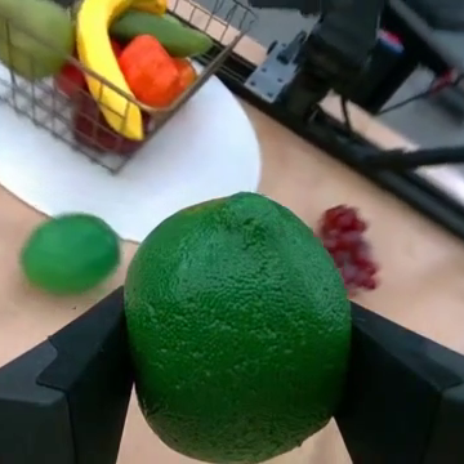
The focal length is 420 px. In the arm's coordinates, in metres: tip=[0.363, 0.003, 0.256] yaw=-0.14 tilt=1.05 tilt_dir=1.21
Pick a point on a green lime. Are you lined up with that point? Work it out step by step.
Green lime: at (237, 321)
Going straight down, the gripper lands at: (221, 308)
Gap right in the image ≈ -0.010 m (as if seen from straight overhead; perspective puts the point's pixel right of the landing spot)
Gap up in the image ≈ -0.018 m
Image right, in the arm's axes = (cos(yaw), sin(yaw)) = (cos(-0.14), sin(-0.14)) = (0.990, -0.140)
Image up, in the arm's axes = (-sin(yaw), cos(yaw)) = (0.140, 0.990)
Move = gap right * image right + gap up * image up = -0.010 * (0.990, -0.140) + (-0.018) * (0.140, 0.990) = (-0.012, -0.016) m
New position = tip + move = (0.363, 0.003) + (-0.012, -0.016) = (0.351, -0.013) m
Distance to move = sqrt((-0.012)^2 + (-0.016)^2) = 0.02000 m
Lined up (within 0.02 m)? 0.02000 >= 0.02, so no
